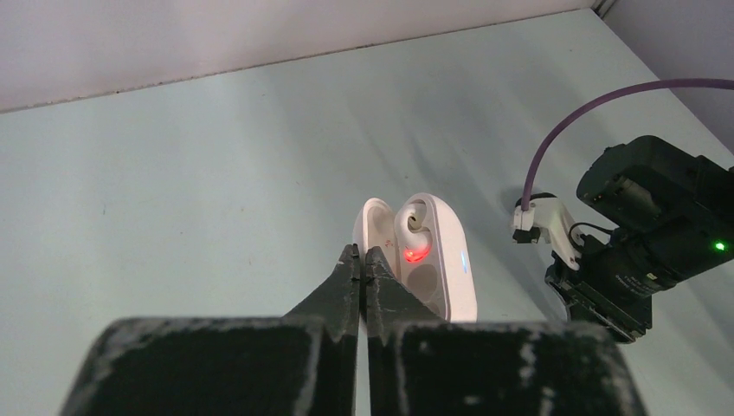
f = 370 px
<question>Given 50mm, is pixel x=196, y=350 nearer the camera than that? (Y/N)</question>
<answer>Y</answer>
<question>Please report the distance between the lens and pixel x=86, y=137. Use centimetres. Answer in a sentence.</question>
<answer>From the viewpoint of this photo, pixel x=86, y=137 is 45.9cm away.</answer>
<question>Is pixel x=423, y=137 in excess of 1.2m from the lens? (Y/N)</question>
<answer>N</answer>
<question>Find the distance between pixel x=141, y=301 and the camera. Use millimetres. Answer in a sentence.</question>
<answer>Measured from the camera, pixel x=141, y=301 is 385mm away.</answer>
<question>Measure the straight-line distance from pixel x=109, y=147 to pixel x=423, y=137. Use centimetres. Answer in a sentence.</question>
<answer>Pixel x=109, y=147 and pixel x=423, y=137 are 41.3cm apart.</answer>
